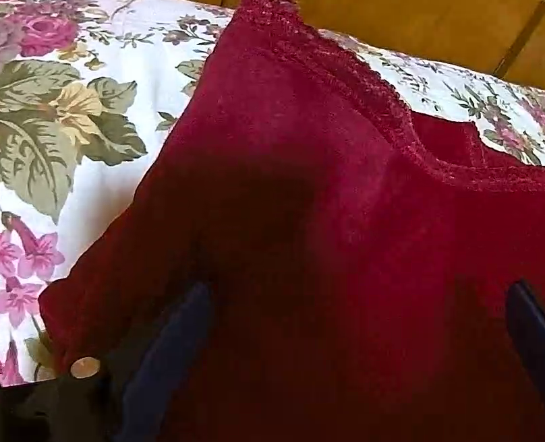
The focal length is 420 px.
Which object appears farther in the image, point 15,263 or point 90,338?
point 15,263

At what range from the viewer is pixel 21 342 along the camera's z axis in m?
0.112

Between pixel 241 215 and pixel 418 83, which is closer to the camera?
pixel 241 215

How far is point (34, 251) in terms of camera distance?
0.133 m

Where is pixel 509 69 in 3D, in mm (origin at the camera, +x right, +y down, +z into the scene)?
(330, -213, 489)

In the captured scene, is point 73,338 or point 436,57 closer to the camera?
point 73,338

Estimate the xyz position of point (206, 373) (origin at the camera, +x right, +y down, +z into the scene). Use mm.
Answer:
(-22, 47, 122)

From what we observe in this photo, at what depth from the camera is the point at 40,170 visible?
0.153 meters

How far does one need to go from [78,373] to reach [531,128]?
1.456 feet

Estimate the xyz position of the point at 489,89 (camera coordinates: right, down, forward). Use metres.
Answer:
(0.221, -0.134, 0.372)

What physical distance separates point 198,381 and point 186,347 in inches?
0.89

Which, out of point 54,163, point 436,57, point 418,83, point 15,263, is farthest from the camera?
point 436,57

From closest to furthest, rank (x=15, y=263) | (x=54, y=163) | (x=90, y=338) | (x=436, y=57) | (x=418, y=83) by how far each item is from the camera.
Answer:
(x=90, y=338) → (x=15, y=263) → (x=54, y=163) → (x=418, y=83) → (x=436, y=57)

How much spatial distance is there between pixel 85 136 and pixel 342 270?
12.3 cm

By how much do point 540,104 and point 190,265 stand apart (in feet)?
1.592

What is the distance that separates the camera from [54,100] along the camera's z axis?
17.5 centimetres

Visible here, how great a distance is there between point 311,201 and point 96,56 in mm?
150

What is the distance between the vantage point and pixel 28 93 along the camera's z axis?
17.2 centimetres

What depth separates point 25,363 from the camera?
10.9 centimetres

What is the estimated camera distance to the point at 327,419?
12.0cm

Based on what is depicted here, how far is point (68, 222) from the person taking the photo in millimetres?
145

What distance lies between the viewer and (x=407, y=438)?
0.118 metres

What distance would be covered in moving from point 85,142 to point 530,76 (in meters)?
0.604
